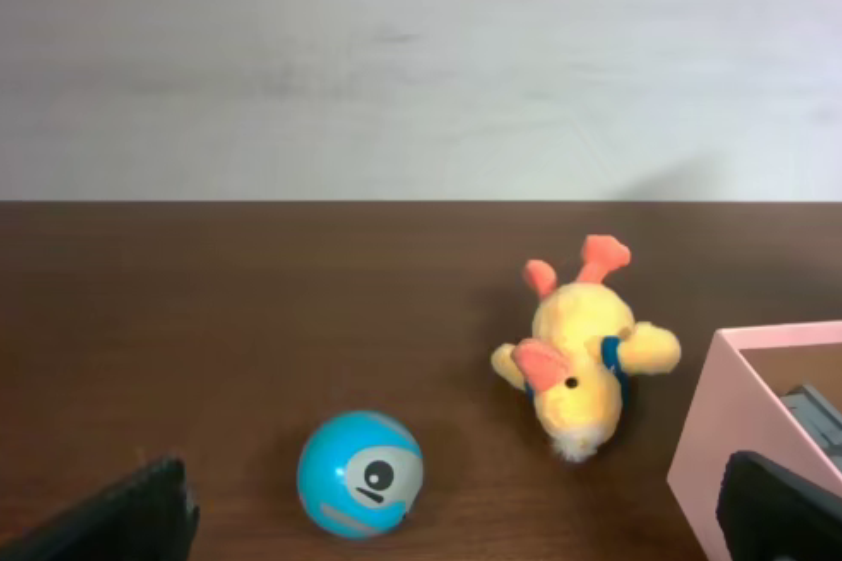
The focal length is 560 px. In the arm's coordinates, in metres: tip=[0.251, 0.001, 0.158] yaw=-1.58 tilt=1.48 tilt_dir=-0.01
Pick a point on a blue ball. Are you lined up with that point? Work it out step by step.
Blue ball: pixel (360, 469)
Where the gripper would land, going straight down: below the image
Gap right in the image ≈ -0.041 m
Gap up in the image ≈ 0.100 m
Image right, in the arm's axes = (cos(yaw), sin(yaw)) = (cos(-1.58), sin(-1.58)) = (-0.009, -1.000)
Image up, in the arm's axes = (-sin(yaw), cos(yaw)) = (1.000, -0.009)
Move = gap right * image right + gap up * image up = -0.041 * (-0.009, -1.000) + 0.100 * (1.000, -0.009) = (0.100, 0.040) m
Target = tip + move = (0.251, 0.001) + (0.100, 0.040) = (0.351, 0.041) m
Length of the move = sqrt(0.100^2 + 0.040^2) = 0.108 m
Lined up (within 0.02 m)? 0.108 >= 0.02, so no
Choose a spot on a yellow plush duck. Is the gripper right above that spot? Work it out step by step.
Yellow plush duck: pixel (591, 348)
Where the gripper would land, going straight down: below the image
Gap right in the image ≈ 0.079 m
Gap up in the image ≈ 0.197 m
Image right, in the arm's axes = (cos(yaw), sin(yaw)) = (cos(-1.58), sin(-1.58)) = (-0.009, -1.000)
Image up, in the arm's axes = (-sin(yaw), cos(yaw)) = (1.000, -0.009)
Move = gap right * image right + gap up * image up = 0.079 * (-0.009, -1.000) + 0.197 * (1.000, -0.009) = (0.196, -0.081) m
Target = tip + move = (0.251, 0.001) + (0.196, -0.081) = (0.447, -0.080) m
Length of the move = sqrt(0.196^2 + (-0.081)^2) = 0.212 m
Lined up (within 0.02 m)? 0.212 >= 0.02, so no
